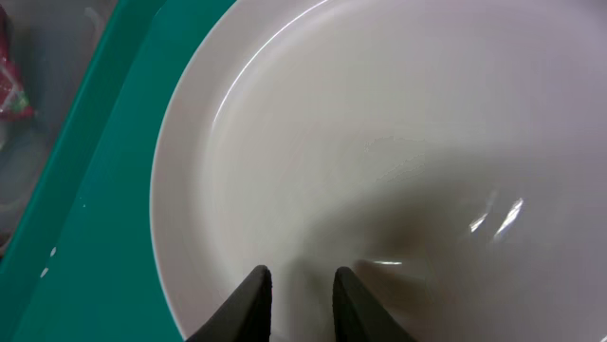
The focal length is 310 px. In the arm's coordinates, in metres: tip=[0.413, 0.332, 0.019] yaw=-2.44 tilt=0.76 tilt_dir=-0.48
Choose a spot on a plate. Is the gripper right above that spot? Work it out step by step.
Plate: pixel (380, 146)
Going straight down, the gripper lands at: (320, 277)
Gap right in the image ≈ 0.025 m
Gap up in the image ≈ 0.048 m
Image right, in the arm's axes = (cos(yaw), sin(yaw)) = (cos(-2.44), sin(-2.44)) = (-0.764, -0.645)
Image up, in the arm's axes = (-sin(yaw), cos(yaw)) = (0.645, -0.764)
Move = gap right · image right + gap up · image up = 0.025 · (-0.764, -0.645) + 0.048 · (0.645, -0.764) = (0.012, -0.053) m
Target = tip + move = (0.413, 0.332) + (0.012, -0.053) = (0.425, 0.279) m
Distance to move = √(0.012² + (-0.053)²) = 0.054 m
Lined up (within 0.02 m)? 0.054 ≥ 0.02, so no
